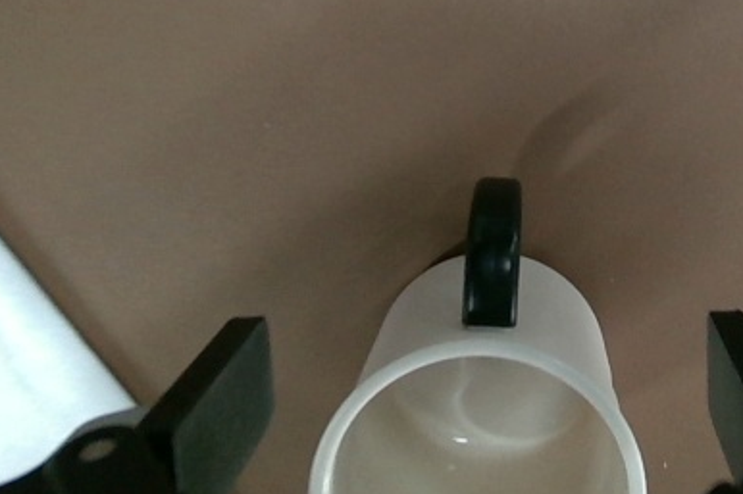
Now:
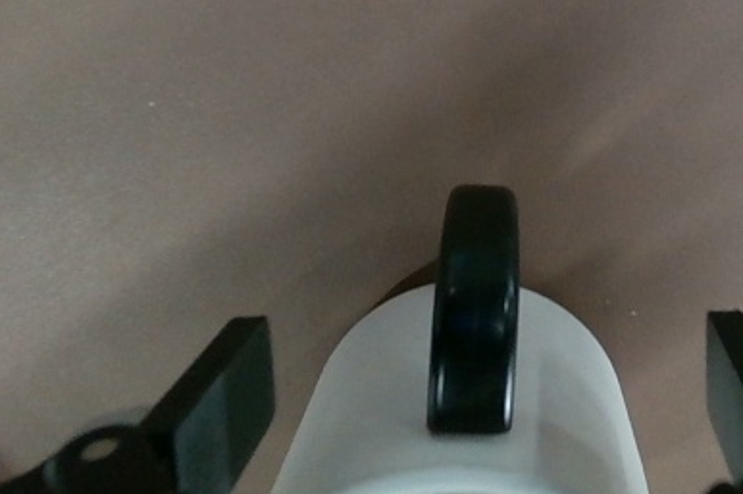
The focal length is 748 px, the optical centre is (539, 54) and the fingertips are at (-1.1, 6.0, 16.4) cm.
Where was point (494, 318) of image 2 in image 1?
[504, 258]
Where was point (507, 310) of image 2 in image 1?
[512, 252]
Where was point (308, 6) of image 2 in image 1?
[377, 57]
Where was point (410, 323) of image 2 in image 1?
[450, 277]
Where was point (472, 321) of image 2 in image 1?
[490, 260]
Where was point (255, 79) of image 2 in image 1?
[338, 109]
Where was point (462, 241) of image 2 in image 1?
[485, 210]
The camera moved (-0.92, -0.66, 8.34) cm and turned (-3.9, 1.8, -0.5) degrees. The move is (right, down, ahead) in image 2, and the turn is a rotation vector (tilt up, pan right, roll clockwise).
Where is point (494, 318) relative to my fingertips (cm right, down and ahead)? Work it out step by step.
Match in image 1: (504, 258)
Lens distortion: small
With the camera's turn undone = (504, 258) rotated by (3.9, -1.8, 0.5) degrees = (480, 204)
Disparity in y = 204 − 318 = -114 px
Pixels from centre = 204 − 54 = 150 px
Depth = (focal length × move down − pixels from centre × move ahead) ÷ disparity = (748 × (-0.66) − 150 × 8.34) ÷ (-114) = (-493.68 − 1251) ÷ (-114) = -1744.68 ÷ (-114) = 15.3 cm
Right of the camera = (x − centre x) × depth ÷ focal length = (494 − 539) × 15.3 ÷ 748 = -0.9 cm
Down from the camera = (y − centre y) × depth ÷ focal length = (318 − 54) × 15.3 ÷ 748 = 5.4 cm
Offset = (right, down, depth) − fingertips = (-0.9, 5.4, 15.3) − (-1.1, 6.0, 16.4) = (0.2, -0.6, -1.1) cm
Would closing now pinch that exact spot? yes
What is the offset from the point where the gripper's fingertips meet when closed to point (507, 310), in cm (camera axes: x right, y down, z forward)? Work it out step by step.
Match in image 1: (512, 252)
Lens distortion: small
With the camera's turn undone = (512, 252) rotated by (3.9, -1.8, 0.5) degrees = (488, 198)
Disparity in y = 198 − 310 = -112 px
Pixels from centre = 198 − 54 = 144 px
Depth = (focal length × move down − pixels from centre × move ahead) ÷ disparity = (748 × (-0.66) − 144 × 8.34) ÷ (-112) = (-493.68 − 1200.96) ÷ (-112) = -1694.64 ÷ (-112) = 15.1 cm
Right of the camera = (x − centre x) × depth ÷ focal length = (507 − 539) × 15.1 ÷ 748 = -0.6 cm
Down from the camera = (y − centre y) × depth ÷ focal length = (310 − 54) × 15.1 ÷ 748 = 5.2 cm
Offset = (right, down, depth) − fingertips = (-0.6, 5.2, 15.1) − (-1.1, 6.0, 16.4) = (0.5, -0.8, -1.3) cm
Would closing now pinch that exact spot? yes
